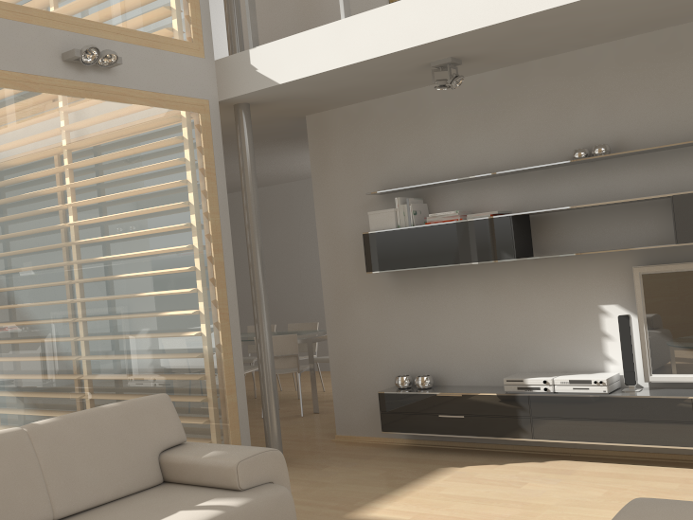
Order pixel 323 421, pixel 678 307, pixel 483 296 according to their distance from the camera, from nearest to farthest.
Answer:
pixel 678 307, pixel 483 296, pixel 323 421

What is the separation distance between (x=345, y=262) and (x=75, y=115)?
8.54ft

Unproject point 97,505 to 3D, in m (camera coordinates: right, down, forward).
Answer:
(-1.13, 1.12, 3.78)

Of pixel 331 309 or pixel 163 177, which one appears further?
pixel 331 309

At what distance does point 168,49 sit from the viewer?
18.6ft

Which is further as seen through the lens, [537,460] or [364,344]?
[364,344]

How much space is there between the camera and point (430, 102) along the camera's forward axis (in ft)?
20.7

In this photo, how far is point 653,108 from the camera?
17.7 feet

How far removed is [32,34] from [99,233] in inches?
48.3

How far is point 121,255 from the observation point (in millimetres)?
5199

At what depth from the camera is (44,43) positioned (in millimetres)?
4856

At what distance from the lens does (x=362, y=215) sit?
670cm

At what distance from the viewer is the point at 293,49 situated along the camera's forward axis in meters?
5.63

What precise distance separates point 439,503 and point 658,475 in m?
1.34

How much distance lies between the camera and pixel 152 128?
5504mm

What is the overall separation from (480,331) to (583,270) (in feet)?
2.90

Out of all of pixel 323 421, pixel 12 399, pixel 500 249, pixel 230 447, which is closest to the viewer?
pixel 230 447

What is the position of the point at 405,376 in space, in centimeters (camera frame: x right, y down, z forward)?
(44, 88, 637)

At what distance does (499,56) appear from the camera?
18.4 ft

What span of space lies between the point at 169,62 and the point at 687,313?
12.2 feet

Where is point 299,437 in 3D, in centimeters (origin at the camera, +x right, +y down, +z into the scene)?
(-40, 152, 721)

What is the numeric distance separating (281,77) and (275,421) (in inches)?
97.6
